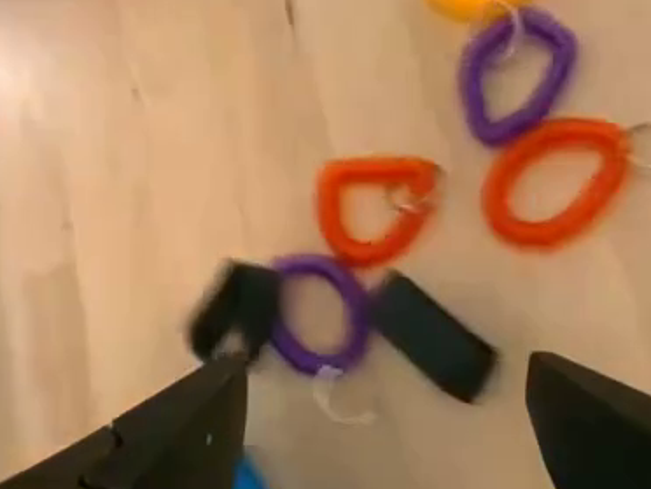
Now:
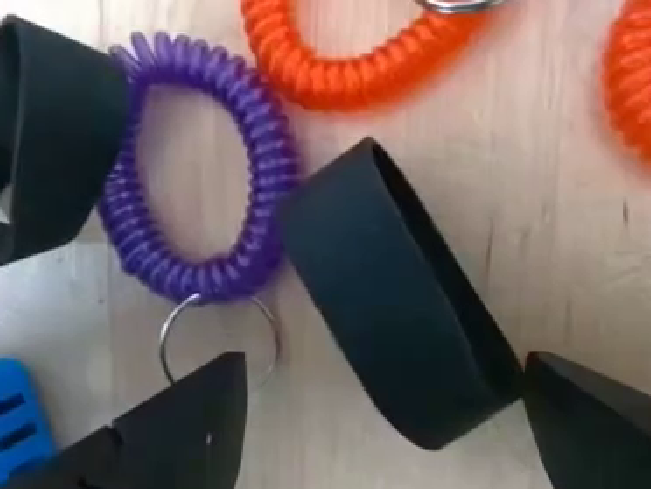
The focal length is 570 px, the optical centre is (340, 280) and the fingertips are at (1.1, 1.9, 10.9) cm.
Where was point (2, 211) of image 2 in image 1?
[222, 356]
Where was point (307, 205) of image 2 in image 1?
[376, 302]
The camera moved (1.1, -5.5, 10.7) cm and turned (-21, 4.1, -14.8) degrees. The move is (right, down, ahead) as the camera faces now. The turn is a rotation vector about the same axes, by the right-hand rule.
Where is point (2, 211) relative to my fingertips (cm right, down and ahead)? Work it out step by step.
In image 1: (222, 356)
Lens distortion: small
With the camera's turn undone = (222, 356) rotated by (21, -4.1, 14.8) degrees = (186, 105)
Shift in x = 186 - 2 = 184 px
Pixels from centre = 186 - 340 = -154 px
Depth = (focal length · move right - pixels from centre · move ahead) / shift = (570 · 1.1 - (-154) · 10.7) / 184 = (627 - (-1647.8)) / 184 = 2274.8 / 184 = 12.4 cm
Right of the camera = (x - centre x) · depth / focal length = (2 - 340) · 12.4 / 570 = -7.4 cm
Down from the camera = (y - centre y) · depth / focal length = (211 - 280) · 12.4 / 570 = -1.5 cm
From the fingertips = (right, down, depth) - fingertips = (-7.4, -1.5, 12.4) - (1.1, 1.9, 10.9) = (-8.5, -3.4, 1.5) cm
Is that point where the fingertips would close? no
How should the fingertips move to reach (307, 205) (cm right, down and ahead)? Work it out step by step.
In image 1: (376, 302)
Lens distortion: small
With the camera's turn undone = (376, 302) rotated by (21, -4.1, 14.8) degrees = (357, 92)
Shift in y = 92 - 205 = -113 px
Pixels from centre = 92 - 280 = -188 px
Depth = (focal length · move down - pixels from centre · move ahead) / shift = (570 · (-5.5) - (-188) · 10.7) / (-113) = (-3135 - (-2011.6)) / (-113) = -1123.4 / (-113) = 9.9 cm
Right of the camera = (x - centre x) · depth / focal length = (307 - 340) · 9.9 / 570 = -0.6 cm
Down from the camera = (y - centre y) · depth / focal length = (205 - 280) · 9.9 / 570 = -1.3 cm
From the fingertips = (right, down, depth) - fingertips = (-0.6, -1.3, 9.9) - (1.1, 1.9, 10.9) = (-1.7, -3.2, -1.0) cm
Is that point where the fingertips would close? no
